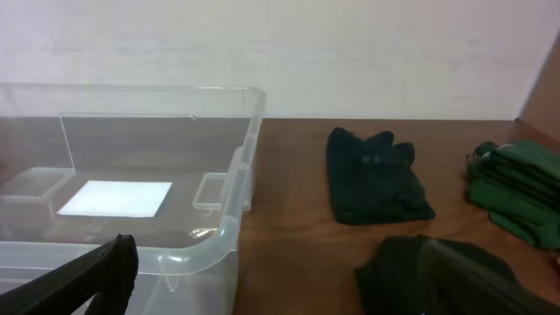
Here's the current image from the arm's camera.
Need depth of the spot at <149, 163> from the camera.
40.5 cm
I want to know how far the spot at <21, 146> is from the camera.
41.0 cm
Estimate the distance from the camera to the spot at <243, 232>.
33.2 cm
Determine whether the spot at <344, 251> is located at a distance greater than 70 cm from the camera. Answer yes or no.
No
